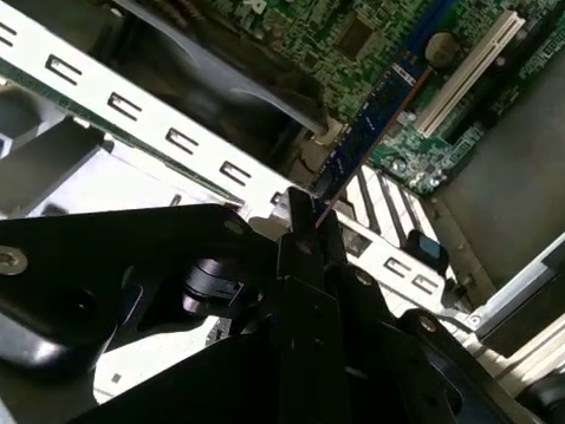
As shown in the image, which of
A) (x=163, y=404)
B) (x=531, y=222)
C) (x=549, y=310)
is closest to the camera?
(x=163, y=404)

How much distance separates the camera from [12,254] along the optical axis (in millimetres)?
73

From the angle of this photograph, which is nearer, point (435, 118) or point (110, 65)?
point (110, 65)

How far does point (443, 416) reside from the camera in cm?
7.6

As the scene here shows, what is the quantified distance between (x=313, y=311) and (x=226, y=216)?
0.117 feet

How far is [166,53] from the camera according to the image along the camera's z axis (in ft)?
0.565

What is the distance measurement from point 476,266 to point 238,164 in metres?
0.163

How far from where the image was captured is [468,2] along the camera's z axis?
0.287 meters

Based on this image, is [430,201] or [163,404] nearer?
[163,404]

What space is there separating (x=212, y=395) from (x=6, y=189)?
211 mm

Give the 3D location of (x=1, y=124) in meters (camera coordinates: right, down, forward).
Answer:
(-0.185, -0.057, 0.310)

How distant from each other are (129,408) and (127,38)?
14.8 cm

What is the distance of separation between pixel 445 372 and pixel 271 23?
0.249m

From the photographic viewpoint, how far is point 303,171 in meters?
0.195

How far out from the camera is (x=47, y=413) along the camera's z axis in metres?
0.063

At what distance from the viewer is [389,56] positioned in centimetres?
30.4

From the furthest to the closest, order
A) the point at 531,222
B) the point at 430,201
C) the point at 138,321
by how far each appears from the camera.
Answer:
the point at 430,201, the point at 531,222, the point at 138,321

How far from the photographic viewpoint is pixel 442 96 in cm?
30.3

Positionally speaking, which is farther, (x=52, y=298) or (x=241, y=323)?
(x=241, y=323)

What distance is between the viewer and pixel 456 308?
205 millimetres

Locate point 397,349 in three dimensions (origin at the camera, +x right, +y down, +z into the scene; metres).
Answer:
(0.022, 0.027, 0.090)

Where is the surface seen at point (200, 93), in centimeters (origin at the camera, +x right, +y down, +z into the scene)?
(-3.0, -4.4, 17.6)

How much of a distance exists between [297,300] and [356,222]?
0.096 m
